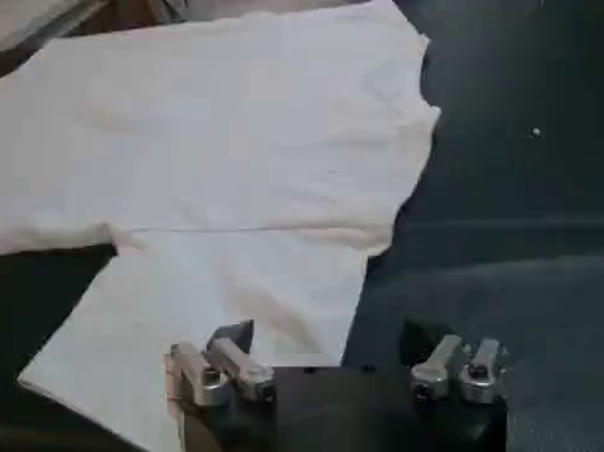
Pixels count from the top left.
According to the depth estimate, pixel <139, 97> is 19.4 inches from the camera.
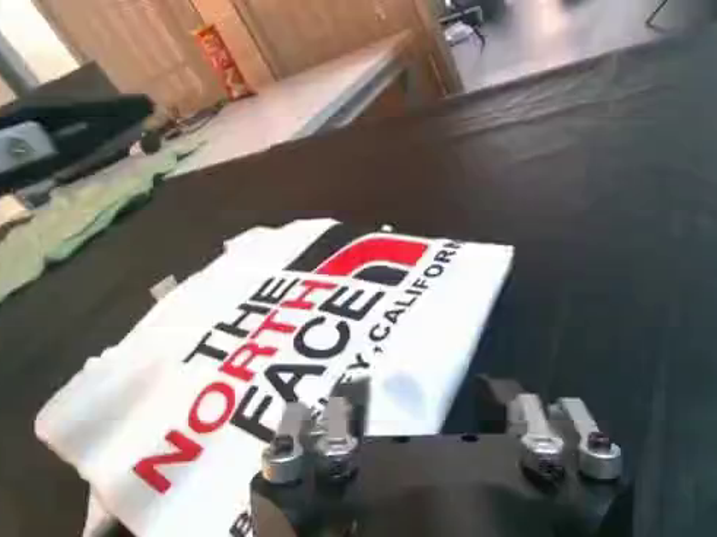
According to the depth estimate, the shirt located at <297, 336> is 10.8 inches from the camera.
